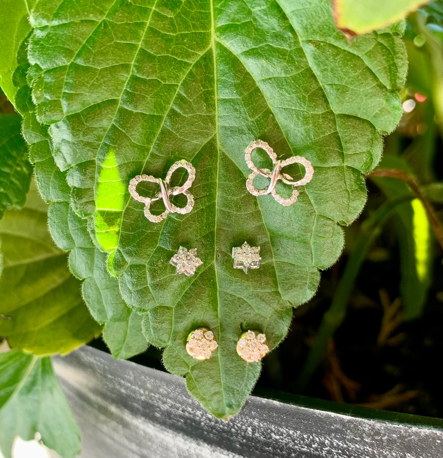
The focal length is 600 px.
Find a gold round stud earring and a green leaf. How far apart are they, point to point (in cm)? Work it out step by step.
Gold round stud earring: at (201, 344), depth ≈ 10.5 cm
Green leaf: at (84, 253), depth ≈ 10.8 cm
Gap across the image ≈ 2.6 cm
Depth gap = 10.8 − 10.5 = 0.3 cm
Total distance = √(gap across the image² + depth gap²) = √(2.6² + 0.3²) = 2.6 cm
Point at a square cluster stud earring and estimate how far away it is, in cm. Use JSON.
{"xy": [246, 257], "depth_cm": 10.4}
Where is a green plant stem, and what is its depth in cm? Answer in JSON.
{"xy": [345, 288], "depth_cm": 15.2}
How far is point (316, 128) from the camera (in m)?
0.099
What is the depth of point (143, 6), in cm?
9.7
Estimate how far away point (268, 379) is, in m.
0.148
